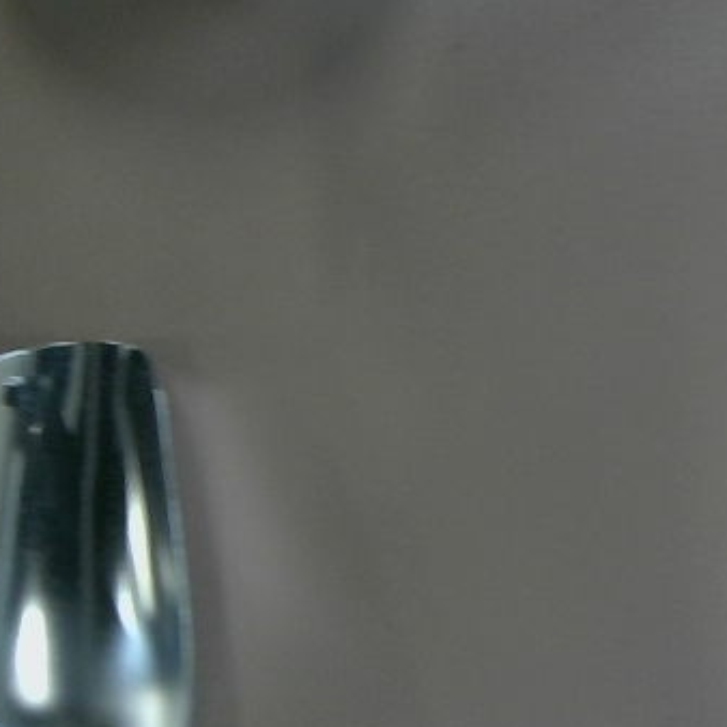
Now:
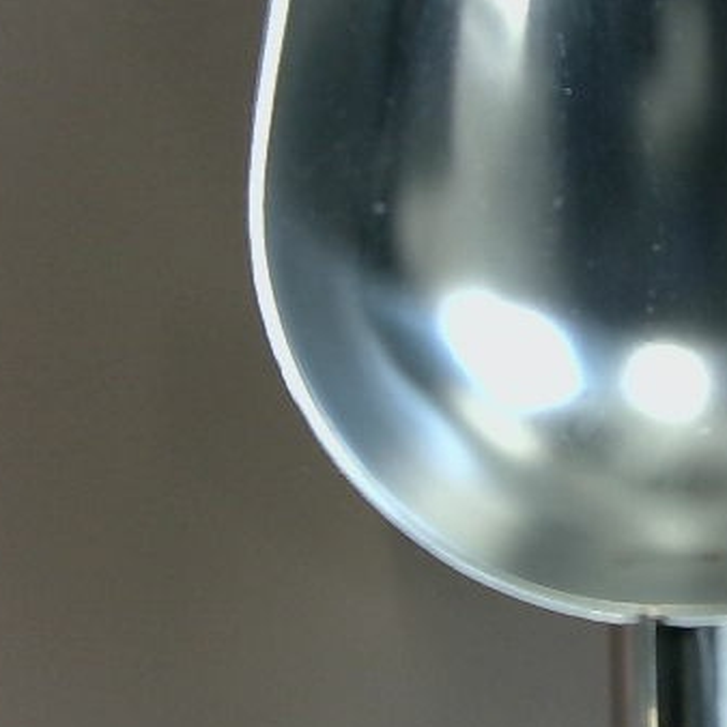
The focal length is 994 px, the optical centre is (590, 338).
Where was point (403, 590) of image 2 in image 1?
out of view
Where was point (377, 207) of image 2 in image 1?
out of view
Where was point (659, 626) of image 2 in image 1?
out of view
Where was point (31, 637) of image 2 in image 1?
out of view
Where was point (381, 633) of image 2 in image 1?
out of view
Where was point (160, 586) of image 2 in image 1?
out of view
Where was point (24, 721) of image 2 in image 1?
out of view
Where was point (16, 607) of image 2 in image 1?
out of view
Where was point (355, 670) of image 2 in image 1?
out of view
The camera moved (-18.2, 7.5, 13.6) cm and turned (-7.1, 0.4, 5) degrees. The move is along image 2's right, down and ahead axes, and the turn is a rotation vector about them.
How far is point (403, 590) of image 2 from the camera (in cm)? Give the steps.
In image 1: out of view, so can't triangulate
Depth by eye ~ 19.1 cm
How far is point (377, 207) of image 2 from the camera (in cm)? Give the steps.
In image 1: out of view, so can't triangulate
Depth by eye ~ 13.0 cm
